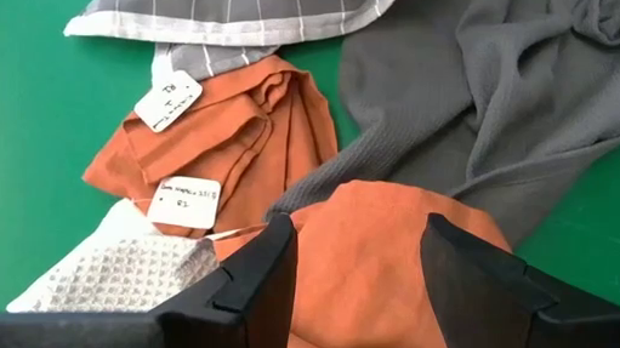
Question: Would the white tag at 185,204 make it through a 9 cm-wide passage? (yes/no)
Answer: Yes.

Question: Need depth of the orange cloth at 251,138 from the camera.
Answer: 29.7 cm.

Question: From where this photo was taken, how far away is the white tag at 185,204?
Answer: 28.4 cm.

